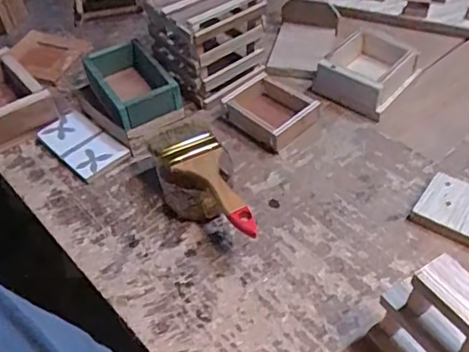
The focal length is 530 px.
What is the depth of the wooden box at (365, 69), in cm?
75.3
